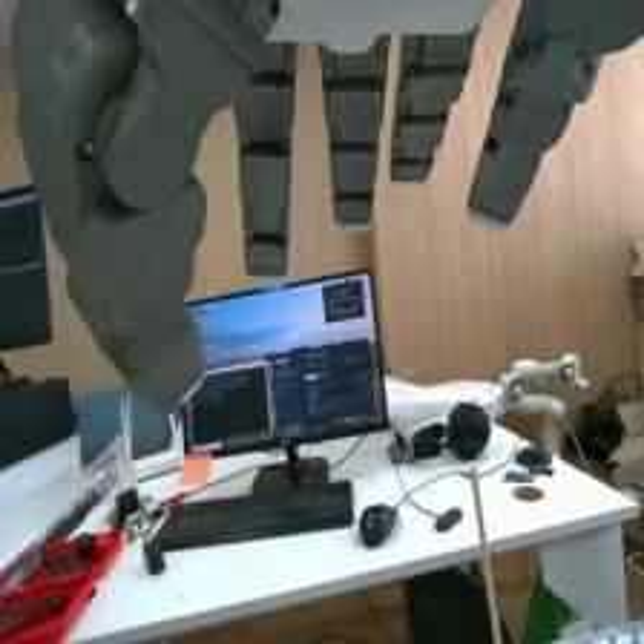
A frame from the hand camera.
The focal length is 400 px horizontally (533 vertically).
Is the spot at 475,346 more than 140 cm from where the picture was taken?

yes

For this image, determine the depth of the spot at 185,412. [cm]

102.6 cm

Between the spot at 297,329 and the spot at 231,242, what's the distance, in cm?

183.5 cm

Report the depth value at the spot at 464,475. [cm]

91.4 cm

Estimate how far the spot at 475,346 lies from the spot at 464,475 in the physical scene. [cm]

183.8 cm

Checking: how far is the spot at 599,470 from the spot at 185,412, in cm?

266.6 cm

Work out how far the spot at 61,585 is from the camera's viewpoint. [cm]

71.2 cm

